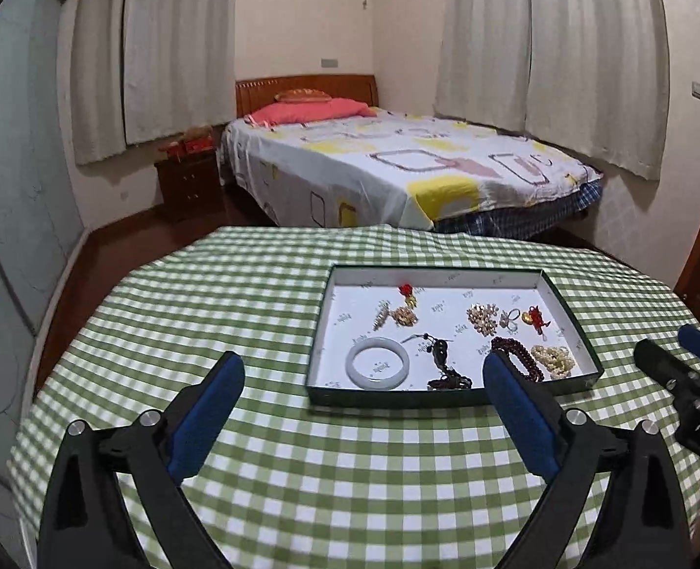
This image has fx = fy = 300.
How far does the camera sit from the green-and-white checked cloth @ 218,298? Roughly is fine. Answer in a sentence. The estimated depth of the green-and-white checked cloth @ 218,298 from the camera is 43 cm.
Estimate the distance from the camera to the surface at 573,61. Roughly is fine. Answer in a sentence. The distance between the lens and the surface at 573,61 is 94 cm.
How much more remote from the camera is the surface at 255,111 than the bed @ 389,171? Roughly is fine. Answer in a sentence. The surface at 255,111 is farther from the camera than the bed @ 389,171 by 136 cm.
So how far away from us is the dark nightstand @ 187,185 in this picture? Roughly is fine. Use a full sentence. The camera's distance to the dark nightstand @ 187,185 comes out to 181 cm.
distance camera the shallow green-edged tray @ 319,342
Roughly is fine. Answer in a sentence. The estimated depth of the shallow green-edged tray @ 319,342 from the camera is 33 cm.
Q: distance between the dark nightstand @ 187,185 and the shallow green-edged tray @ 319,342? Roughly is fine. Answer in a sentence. The distance of the dark nightstand @ 187,185 from the shallow green-edged tray @ 319,342 is about 199 cm.
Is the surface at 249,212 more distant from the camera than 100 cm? Yes
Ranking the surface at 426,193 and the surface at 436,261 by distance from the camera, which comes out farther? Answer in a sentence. Seen from the camera, of the surface at 426,193 and the surface at 436,261 the further one is the surface at 426,193.
